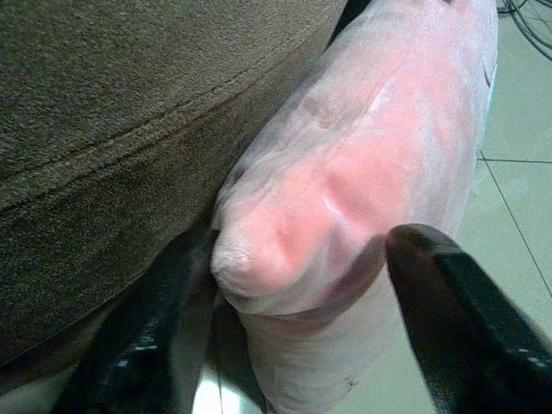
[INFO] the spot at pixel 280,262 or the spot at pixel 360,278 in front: the spot at pixel 280,262
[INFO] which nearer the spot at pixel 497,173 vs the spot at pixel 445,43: the spot at pixel 445,43
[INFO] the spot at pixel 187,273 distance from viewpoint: 7.4 centimeters
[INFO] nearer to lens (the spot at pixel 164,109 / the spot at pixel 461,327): the spot at pixel 461,327
